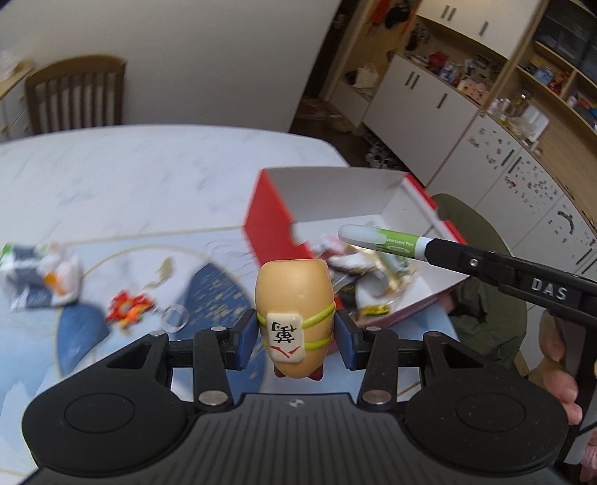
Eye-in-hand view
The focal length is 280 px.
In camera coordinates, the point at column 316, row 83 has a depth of 2.76 m.
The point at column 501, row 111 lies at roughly 1.36 m from the camera.
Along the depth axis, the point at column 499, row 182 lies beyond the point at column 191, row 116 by 0.32 m.
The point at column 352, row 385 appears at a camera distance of 0.29 m.
